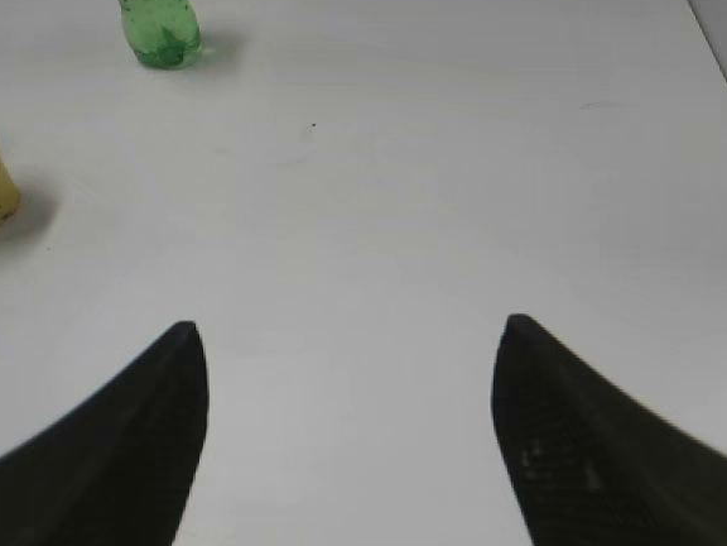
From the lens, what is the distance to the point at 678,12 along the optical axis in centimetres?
55.7

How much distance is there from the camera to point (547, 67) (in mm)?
513

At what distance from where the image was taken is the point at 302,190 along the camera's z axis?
437 mm

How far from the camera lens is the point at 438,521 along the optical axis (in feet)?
1.033

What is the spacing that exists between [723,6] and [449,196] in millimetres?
303

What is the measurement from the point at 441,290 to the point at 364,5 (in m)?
0.316

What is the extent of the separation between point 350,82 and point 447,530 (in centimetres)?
34.5

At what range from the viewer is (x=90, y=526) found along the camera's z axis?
0.230 ft

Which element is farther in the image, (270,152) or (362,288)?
(270,152)

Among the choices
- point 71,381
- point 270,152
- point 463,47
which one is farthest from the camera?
point 463,47

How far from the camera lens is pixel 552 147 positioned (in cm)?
46.1

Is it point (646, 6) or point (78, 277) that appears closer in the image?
point (78, 277)

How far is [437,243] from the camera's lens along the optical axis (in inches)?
16.15

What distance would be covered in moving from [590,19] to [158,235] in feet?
1.373

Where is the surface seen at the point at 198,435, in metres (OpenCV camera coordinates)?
(-0.030, 0.030, 0.115)

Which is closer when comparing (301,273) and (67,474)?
(67,474)

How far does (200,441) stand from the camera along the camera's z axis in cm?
11.7

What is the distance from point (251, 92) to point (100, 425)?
0.450m

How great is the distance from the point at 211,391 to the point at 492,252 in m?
0.196

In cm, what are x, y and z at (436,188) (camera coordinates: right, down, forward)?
(5.2, -6.0, 43.8)

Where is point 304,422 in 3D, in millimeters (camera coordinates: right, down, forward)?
(-32, 81, 343)

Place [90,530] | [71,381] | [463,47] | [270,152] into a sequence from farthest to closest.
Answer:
[463,47]
[270,152]
[71,381]
[90,530]

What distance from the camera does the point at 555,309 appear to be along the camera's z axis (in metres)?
0.382
